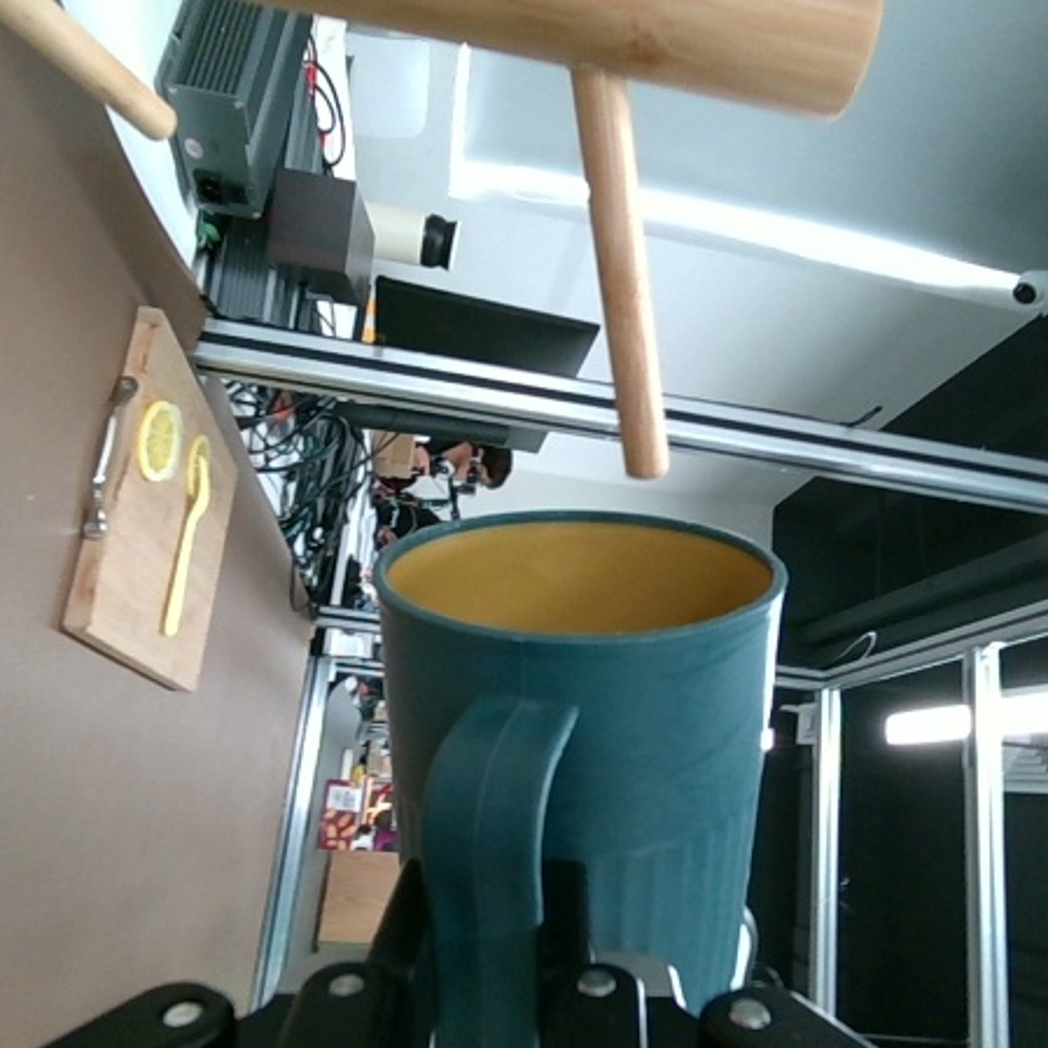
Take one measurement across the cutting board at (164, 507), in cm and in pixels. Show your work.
Physical span ≈ 24.1 cm
Edges: (126, 664), (195, 381)
Span in the image = √((195 - 126)² + (664 - 381)²) = 291 px
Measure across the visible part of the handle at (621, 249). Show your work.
Physical span ≈ 7.9 cm
Edges: (597, 68), (652, 477)
Span in the image = √((652 - 597)² + (477 - 68)²) = 413 px
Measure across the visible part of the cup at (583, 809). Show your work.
Physical span ≈ 6.5 cm
Edges: (399, 825), (757, 795)
Span in the image = √((757 - 399)² + (825 - 795)²) = 359 px
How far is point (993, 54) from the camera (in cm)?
249.6
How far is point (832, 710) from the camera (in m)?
1.90
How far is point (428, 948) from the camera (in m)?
0.14
